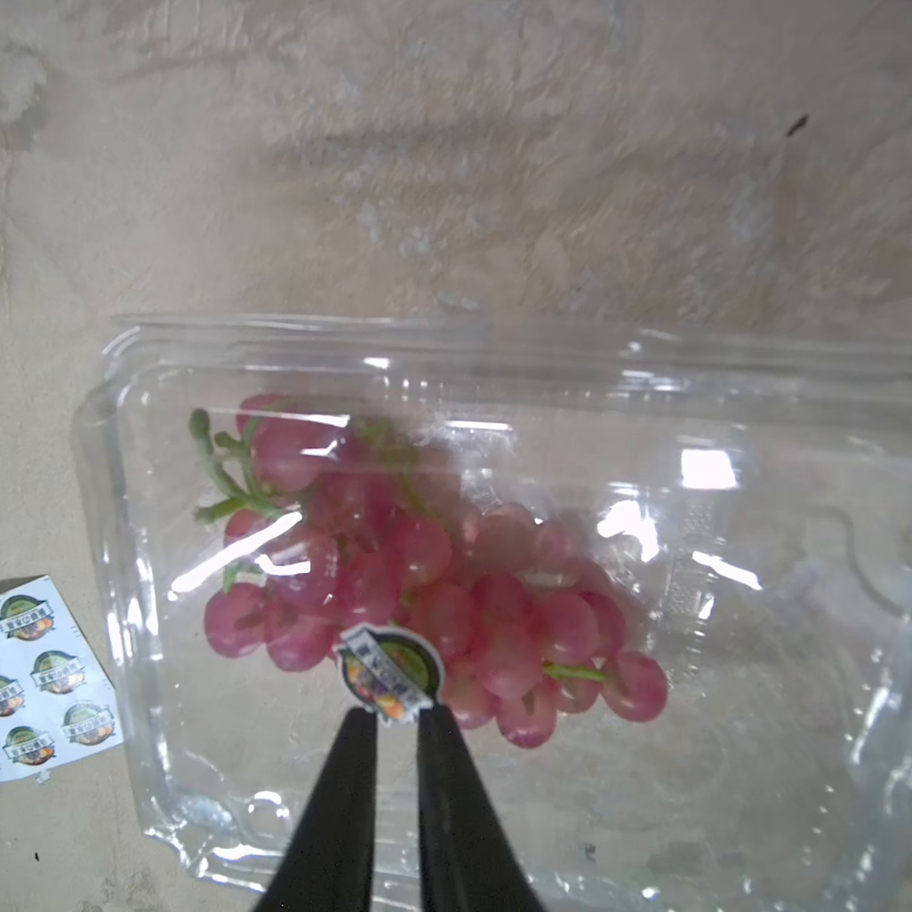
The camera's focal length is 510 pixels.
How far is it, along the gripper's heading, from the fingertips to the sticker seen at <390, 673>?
Something like 1.1 centimeters.
